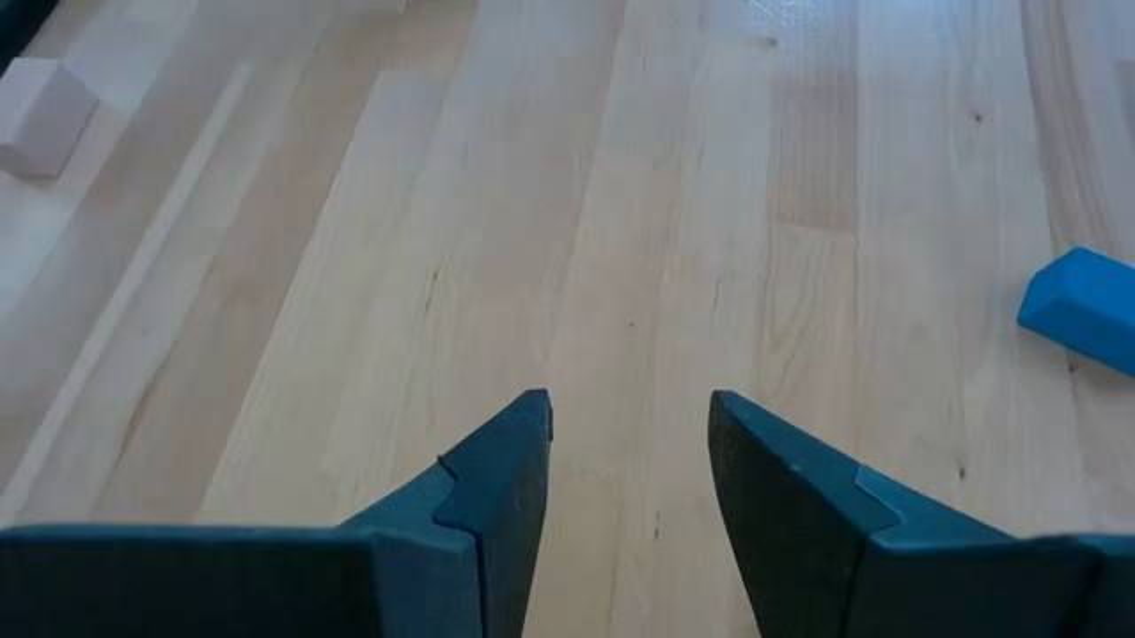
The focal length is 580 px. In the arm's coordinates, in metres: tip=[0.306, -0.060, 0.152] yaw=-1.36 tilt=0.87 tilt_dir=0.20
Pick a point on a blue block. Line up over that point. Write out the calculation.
Blue block: pixel (1077, 307)
Spot straight below the gripper: (594, 551)
Offset right in the picture ≈ 0.212 m
Offset up in the picture ≈ 0.091 m
Picture right, in the arm's axes = (cos(yaw), sin(yaw)) = (cos(-1.36), sin(-1.36)) = (0.209, -0.978)
Picture up, in the arm's axes = (-sin(yaw), cos(yaw)) = (0.978, 0.209)
Move = offset right · picture right + offset up · picture up = 0.212 · (0.209, -0.978) + 0.091 · (0.978, 0.209) = (0.133, -0.188) m
Target = tip + move = (0.306, -0.060) + (0.133, -0.188) = (0.439, -0.248) m
Length of the move = √(0.133² + (-0.188)²) = 0.230 m
Lined up already (within 0.02 m)? 0.230 ≥ 0.02, so no
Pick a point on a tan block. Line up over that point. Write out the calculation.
Tan block: pixel (48, 103)
Spot straight below the gripper: (594, 551)
Offset right in the picture ≈ -0.308 m
Offset up in the picture ≈ 0.237 m
Picture right, in the arm's axes = (cos(yaw), sin(yaw)) = (cos(-1.36), sin(-1.36)) = (0.209, -0.978)
Picture up, in the arm's axes = (-sin(yaw), cos(yaw)) = (0.978, 0.209)
Move = offset right · picture right + offset up · picture up = -0.308 · (0.209, -0.978) + 0.237 · (0.978, 0.209) = (0.167, 0.351) m
Target = tip + move = (0.306, -0.060) + (0.167, 0.351) = (0.473, 0.291) m
Length of the move = √(0.167² + 0.351²) = 0.389 m
Lined up already (within 0.02 m)? 0.389 ≥ 0.02, so no
